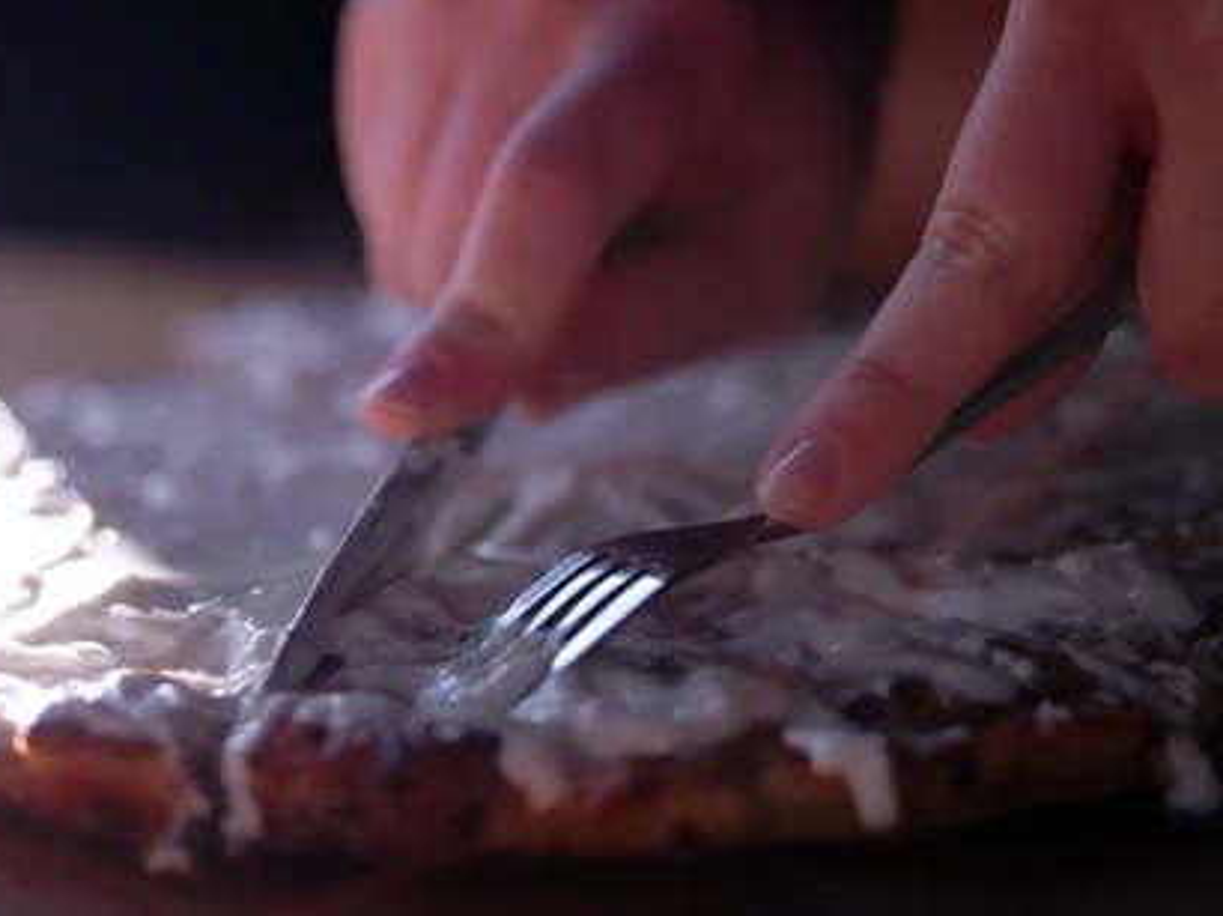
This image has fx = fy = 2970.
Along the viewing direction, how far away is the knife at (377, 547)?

44.3 cm

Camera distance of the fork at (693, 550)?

42.2 cm

